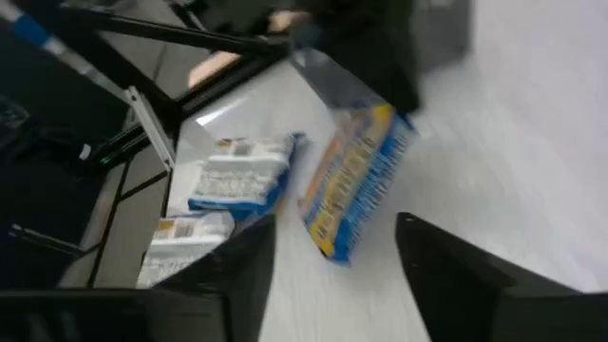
In the direction the gripper is pointing, how far off is the blue-and-yellow Maruchan packet?
[1] 4.4 inches
[2] 6.4 inches
[1] 4.4 inches
How far must I translate sideways so my jaws align with the blue-and-yellow Maruchan packet?
[1] 1.1 inches to the right
[2] 1.1 inches to the left
[1] 1.1 inches to the right
